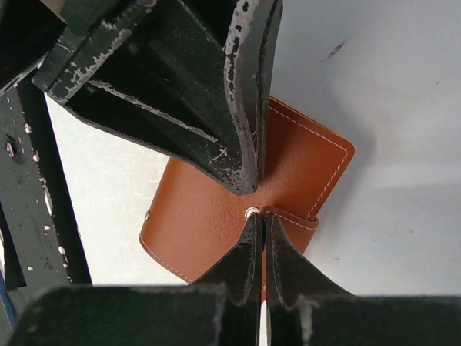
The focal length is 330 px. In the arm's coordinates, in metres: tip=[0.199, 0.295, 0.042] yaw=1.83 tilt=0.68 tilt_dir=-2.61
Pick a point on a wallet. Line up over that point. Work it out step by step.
Wallet: at (198, 215)
Where the gripper would land: (276, 203)
Offset right in the image: about -0.034 m
Offset up in the image: about -0.001 m
Image right, in the arm's axes = (cos(yaw), sin(yaw)) = (cos(1.83), sin(1.83)) = (-0.256, 0.967)
Image up, in the arm's axes = (-sin(yaw), cos(yaw)) = (-0.967, -0.256)
Move = offset right * image right + offset up * image up = -0.034 * (-0.256, 0.967) + (-0.001) * (-0.967, -0.256) = (0.010, -0.033) m
Target = tip + move = (0.199, 0.295) + (0.010, -0.033) = (0.209, 0.262) m
Length of the move = sqrt(0.010^2 + (-0.033)^2) = 0.034 m
Lined up already (within 0.02 m)? 0.034 >= 0.02, so no
